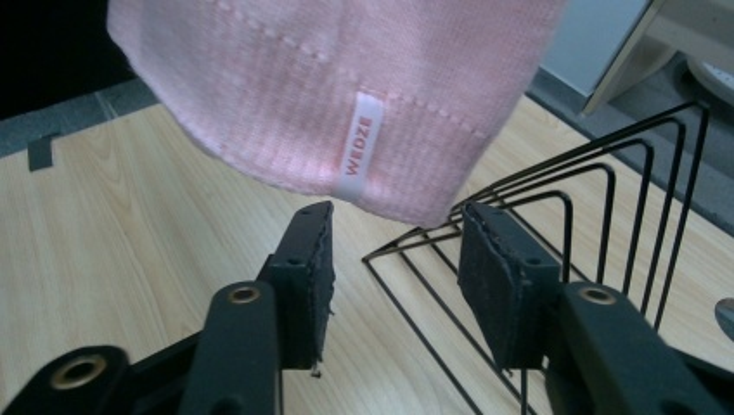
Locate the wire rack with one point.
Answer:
(589, 217)

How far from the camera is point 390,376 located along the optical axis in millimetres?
284

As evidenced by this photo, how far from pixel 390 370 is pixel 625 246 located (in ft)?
0.850

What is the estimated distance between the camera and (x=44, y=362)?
27.9 centimetres

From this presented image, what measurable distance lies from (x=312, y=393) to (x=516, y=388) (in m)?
0.153

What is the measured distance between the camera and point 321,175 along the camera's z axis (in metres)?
0.121

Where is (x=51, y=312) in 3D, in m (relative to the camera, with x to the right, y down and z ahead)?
(-0.254, 0.085, 0.301)

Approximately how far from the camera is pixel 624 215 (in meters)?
0.383

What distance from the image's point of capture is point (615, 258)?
352 millimetres

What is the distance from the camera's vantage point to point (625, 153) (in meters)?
1.265

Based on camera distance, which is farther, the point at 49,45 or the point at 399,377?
the point at 49,45

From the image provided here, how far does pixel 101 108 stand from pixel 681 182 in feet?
6.426

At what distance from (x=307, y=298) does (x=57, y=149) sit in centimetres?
46.6

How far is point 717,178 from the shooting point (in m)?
1.208

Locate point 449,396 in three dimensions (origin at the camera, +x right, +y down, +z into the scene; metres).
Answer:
(0.061, 0.140, 0.277)

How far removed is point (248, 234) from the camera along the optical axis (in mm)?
351

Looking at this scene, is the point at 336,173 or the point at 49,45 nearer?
the point at 336,173

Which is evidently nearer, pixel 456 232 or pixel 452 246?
pixel 456 232
